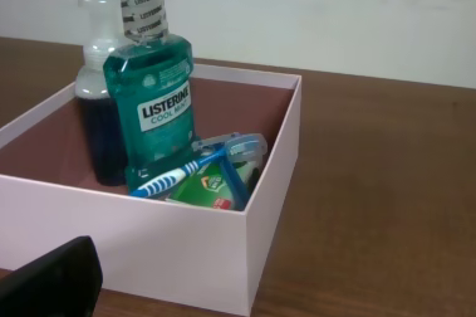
How far in the gripper's pointing direction does the green packet lie beyond the fingertips in cm? No need to be exact. Return JSON.
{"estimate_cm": 21}
Estimate the straight-line distance from the gripper tips to the mouthwash bottle at (146,67). Use cm. No need to be exact. Return JSON.
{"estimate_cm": 25}
In which direction and by how much should the end effector translate sideways to align with the green packet in cm? No need to be exact. Return JSON. Positive means right.
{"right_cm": -8}
